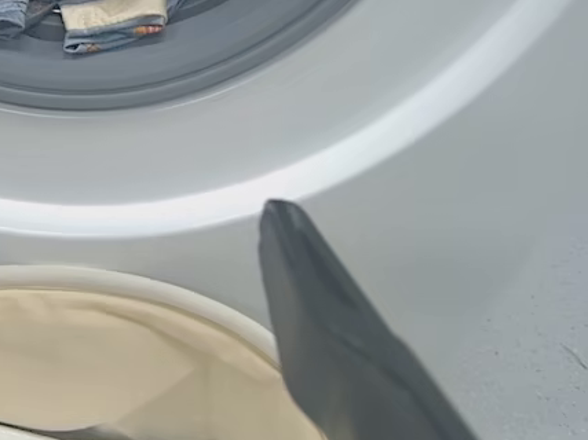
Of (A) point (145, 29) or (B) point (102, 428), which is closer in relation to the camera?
(A) point (145, 29)

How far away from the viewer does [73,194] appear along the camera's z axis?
389 millimetres

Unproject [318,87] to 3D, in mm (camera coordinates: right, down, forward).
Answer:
(13, -70, 364)

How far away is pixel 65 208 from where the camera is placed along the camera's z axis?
0.393 meters

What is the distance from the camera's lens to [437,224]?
424 millimetres

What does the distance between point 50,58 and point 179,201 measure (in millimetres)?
115

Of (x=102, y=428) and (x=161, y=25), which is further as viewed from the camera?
(x=102, y=428)

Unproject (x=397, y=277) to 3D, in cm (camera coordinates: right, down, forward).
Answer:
(6.2, 3.5, 45.4)

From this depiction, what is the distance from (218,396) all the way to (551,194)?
236 millimetres

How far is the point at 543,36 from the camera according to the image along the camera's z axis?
0.338 metres

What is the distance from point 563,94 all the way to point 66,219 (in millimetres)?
277

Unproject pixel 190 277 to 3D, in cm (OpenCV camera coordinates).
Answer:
(-6.5, 3.7, 42.8)

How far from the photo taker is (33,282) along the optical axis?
1.303ft

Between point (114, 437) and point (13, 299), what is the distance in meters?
0.146

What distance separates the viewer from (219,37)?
333 mm

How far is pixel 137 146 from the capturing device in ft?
1.229

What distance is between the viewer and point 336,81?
36.3 centimetres

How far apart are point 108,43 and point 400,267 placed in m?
0.227

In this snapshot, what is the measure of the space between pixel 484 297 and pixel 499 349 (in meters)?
0.307

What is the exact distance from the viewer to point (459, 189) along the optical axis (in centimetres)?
40.4
